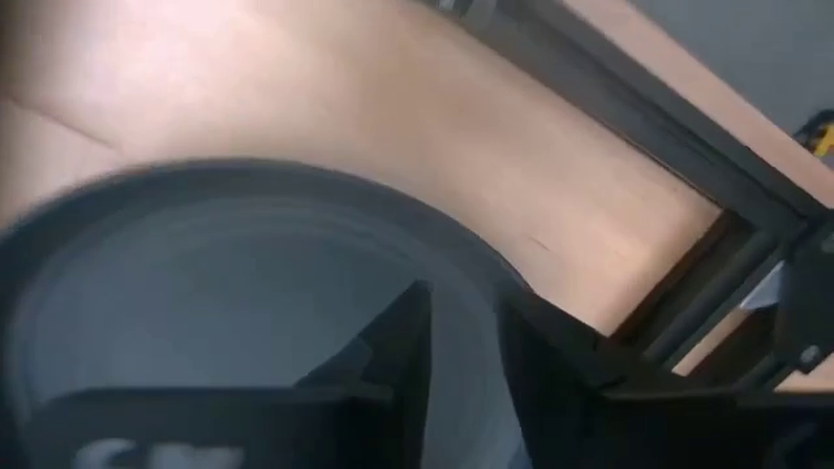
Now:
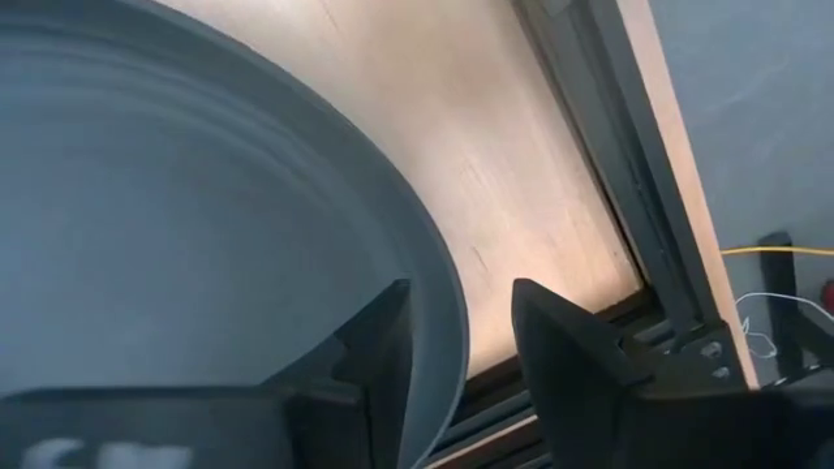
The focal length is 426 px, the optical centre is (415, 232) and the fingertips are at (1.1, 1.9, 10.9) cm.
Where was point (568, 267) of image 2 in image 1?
[637, 224]
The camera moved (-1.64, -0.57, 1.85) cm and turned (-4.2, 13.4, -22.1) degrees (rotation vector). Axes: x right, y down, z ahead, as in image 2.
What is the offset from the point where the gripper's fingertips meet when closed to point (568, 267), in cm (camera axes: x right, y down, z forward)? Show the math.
Match in image 1: (637, 224)
Lens distortion: small
With the camera's turn undone = (637, 224) rotated by (4.2, -13.4, 22.1) degrees = (518, 254)
Shift in x = 518 - 568 = -50 px
Pixels from centre = 518 - 415 = 103 px
Depth = (focal length * move right - pixels from centre * move ahead) / shift = (426 * (-1.64) - 103 * 1.85) / (-50) = (-698.64 - 190.55) / (-50) = -889.19 / (-50) = 17.8 cm
Right of the camera = (x - centre x) * depth / focal length = (568 - 415) * 17.8 / 426 = 6.4 cm
Down from the camera = (y - centre y) * depth / focal length = (267 - 232) * 17.8 / 426 = 1.5 cm
Offset = (right, down, depth) - fingertips = (6.4, 1.5, 17.8) - (1.1, 1.9, 10.9) = (5.3, -0.4, 6.9) cm
Between the fingers? no
